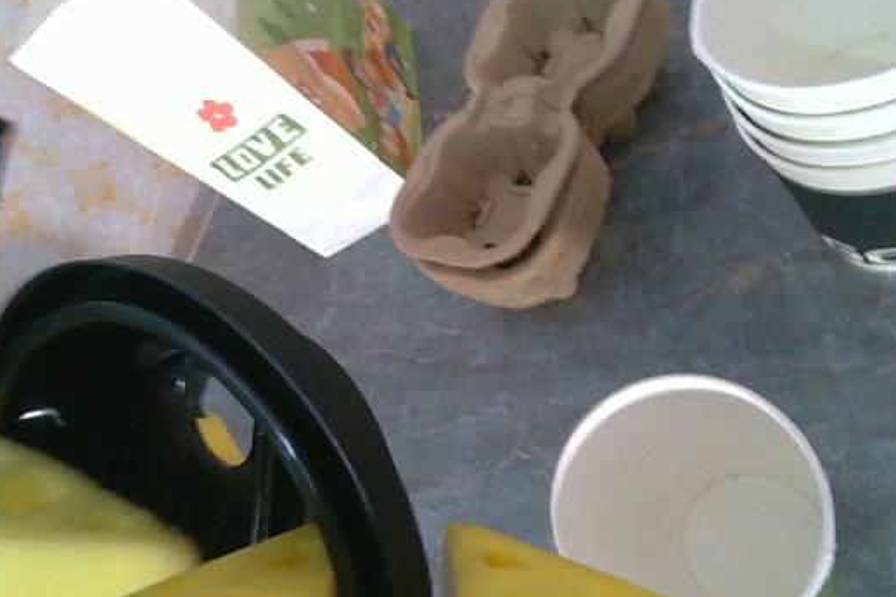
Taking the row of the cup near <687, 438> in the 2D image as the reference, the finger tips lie below it.
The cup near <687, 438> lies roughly 18.8 cm from the fingertips.
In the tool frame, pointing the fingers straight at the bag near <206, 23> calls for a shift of 10.8 cm to the left and 4.8 cm up.
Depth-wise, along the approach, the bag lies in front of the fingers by 33.6 cm.
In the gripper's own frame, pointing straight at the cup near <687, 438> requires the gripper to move down.
